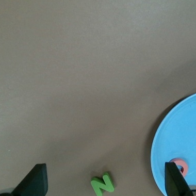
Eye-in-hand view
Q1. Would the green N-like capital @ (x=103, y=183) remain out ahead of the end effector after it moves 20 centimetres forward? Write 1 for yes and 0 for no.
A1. 0

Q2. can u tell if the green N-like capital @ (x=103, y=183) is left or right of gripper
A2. left

